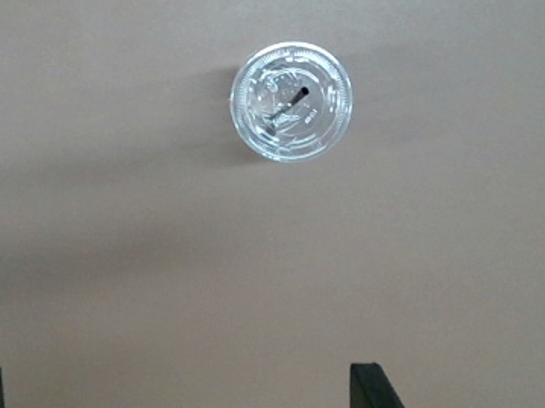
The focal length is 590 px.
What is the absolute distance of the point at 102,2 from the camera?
56.8cm

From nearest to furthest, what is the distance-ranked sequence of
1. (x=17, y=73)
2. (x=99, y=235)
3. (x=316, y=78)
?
(x=316, y=78), (x=17, y=73), (x=99, y=235)

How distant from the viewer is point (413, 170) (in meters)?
0.638

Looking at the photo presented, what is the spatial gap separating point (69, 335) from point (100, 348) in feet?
0.126

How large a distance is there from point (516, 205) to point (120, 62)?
447 mm

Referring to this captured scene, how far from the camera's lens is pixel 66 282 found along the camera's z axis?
2.091 feet

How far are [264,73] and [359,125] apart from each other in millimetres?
182

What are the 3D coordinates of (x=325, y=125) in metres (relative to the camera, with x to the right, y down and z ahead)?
(0.042, -0.065, 0.480)

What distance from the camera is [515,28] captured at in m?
0.609

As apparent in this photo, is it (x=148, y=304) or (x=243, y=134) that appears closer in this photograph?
(x=243, y=134)

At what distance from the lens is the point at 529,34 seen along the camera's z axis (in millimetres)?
612

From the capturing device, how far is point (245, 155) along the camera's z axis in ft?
2.030

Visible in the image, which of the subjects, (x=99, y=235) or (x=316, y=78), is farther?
(x=99, y=235)

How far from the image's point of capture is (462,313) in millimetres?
684

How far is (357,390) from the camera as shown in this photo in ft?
0.496

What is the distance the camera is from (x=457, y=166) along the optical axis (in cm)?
64.1

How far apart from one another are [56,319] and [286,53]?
39.9 cm

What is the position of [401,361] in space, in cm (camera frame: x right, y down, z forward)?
(14.4, 17.7, 69.3)

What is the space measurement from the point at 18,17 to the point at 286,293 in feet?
1.335

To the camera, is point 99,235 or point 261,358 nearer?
point 99,235

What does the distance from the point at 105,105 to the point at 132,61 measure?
5.4 cm

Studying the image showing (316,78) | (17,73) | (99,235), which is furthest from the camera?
(99,235)

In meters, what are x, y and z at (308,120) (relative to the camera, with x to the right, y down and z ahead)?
(0.029, -0.068, 0.478)
